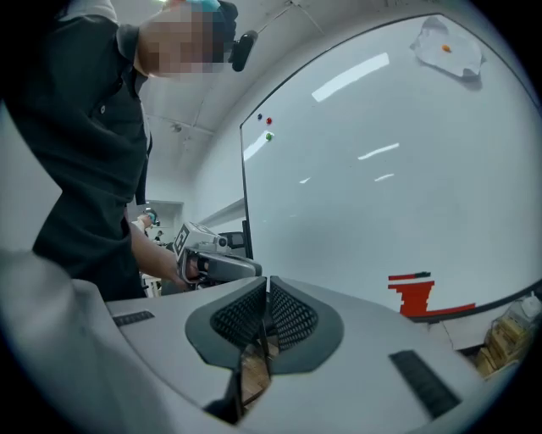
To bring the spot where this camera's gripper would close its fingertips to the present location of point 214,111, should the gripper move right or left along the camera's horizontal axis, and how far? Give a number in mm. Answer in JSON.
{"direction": "left", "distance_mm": 828}

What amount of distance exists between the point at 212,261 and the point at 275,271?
1.055 ft

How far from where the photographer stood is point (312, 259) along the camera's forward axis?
1.124 feet

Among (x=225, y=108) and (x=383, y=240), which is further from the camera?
(x=225, y=108)

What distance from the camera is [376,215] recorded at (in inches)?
9.10

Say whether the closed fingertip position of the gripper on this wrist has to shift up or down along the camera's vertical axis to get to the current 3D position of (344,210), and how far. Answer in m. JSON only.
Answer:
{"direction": "up", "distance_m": 0.068}

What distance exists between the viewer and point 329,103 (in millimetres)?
292

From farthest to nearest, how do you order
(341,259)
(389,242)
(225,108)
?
(225,108) > (341,259) > (389,242)

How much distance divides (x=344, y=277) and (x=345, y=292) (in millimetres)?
38

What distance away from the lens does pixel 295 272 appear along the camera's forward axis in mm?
382

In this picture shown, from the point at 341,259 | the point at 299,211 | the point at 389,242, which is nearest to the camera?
the point at 389,242

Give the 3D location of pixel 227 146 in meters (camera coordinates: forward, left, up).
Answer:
(1.451, 0.555, 0.894)

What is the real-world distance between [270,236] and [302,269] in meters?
0.165

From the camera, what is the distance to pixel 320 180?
1.077 ft

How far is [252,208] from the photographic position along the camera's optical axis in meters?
0.542

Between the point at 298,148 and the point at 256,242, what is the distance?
0.386 m

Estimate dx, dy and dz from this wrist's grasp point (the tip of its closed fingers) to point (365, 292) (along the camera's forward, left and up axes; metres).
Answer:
(0.123, -0.223, -0.120)

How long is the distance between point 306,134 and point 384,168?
0.250 metres

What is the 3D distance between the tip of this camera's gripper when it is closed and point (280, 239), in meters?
0.325

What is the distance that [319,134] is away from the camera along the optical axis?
1.061 feet

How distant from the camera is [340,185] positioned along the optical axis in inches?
11.45

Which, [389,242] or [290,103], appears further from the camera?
[290,103]

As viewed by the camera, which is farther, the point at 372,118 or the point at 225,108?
the point at 225,108

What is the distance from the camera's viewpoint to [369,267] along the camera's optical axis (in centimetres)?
23.2

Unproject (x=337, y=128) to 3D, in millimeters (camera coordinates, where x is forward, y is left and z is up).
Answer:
(285, -180, 241)

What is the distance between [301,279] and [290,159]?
383 mm

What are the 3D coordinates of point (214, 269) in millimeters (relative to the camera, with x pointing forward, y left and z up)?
(166, 81, -76)
